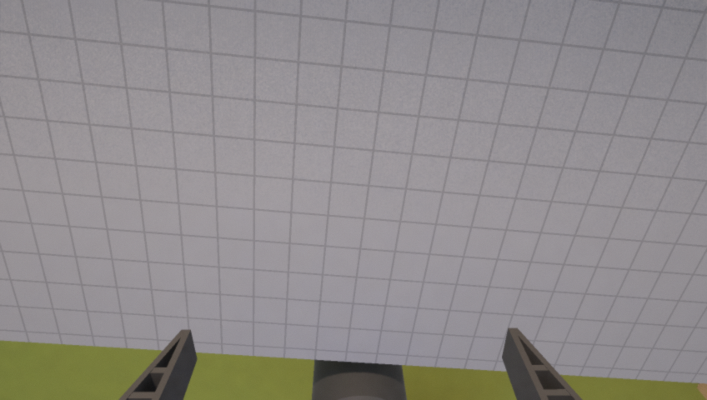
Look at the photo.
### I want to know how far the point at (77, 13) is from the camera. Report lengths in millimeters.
The point at (77, 13) sits about 260 millimetres away.

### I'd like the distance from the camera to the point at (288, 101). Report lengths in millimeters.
Somewhere near 285 millimetres.

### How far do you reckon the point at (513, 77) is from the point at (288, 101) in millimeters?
~140 millimetres

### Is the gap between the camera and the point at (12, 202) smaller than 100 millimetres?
no

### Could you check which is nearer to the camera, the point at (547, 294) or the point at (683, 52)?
The point at (683, 52), I think.

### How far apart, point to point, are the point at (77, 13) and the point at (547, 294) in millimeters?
Straight line: 372 millimetres.

